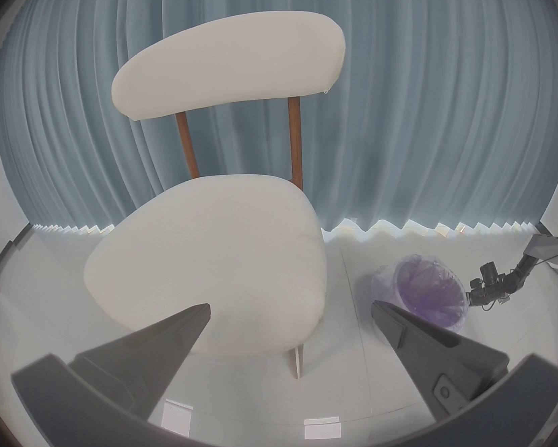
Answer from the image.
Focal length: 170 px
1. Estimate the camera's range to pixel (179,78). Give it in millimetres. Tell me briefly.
That's 248 mm.
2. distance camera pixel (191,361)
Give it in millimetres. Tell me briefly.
It's roughly 440 mm from the lens.
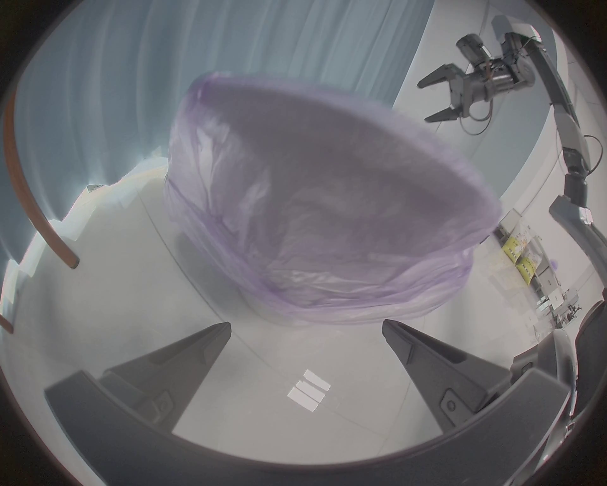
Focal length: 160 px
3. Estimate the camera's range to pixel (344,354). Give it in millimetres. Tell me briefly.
That's 211 mm.
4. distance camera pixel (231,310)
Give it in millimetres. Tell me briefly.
It's roughly 213 mm from the lens.
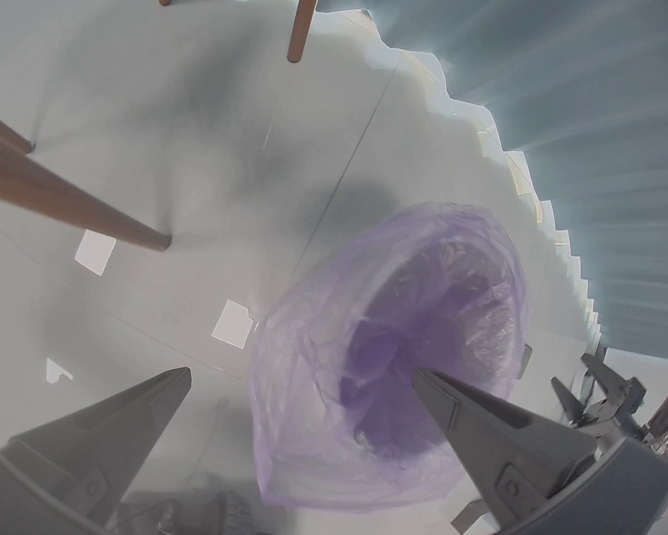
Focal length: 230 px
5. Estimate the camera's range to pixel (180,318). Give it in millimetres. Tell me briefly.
That's 322 mm.
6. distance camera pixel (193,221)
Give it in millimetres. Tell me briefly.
It's roughly 322 mm from the lens.
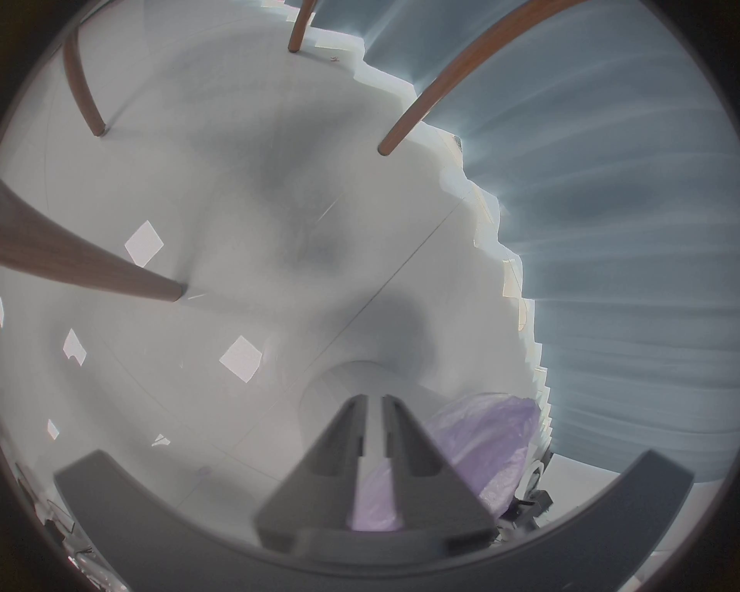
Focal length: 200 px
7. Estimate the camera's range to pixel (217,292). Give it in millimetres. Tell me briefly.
That's 230 mm.
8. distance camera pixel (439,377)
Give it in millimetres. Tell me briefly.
It's roughly 419 mm from the lens.
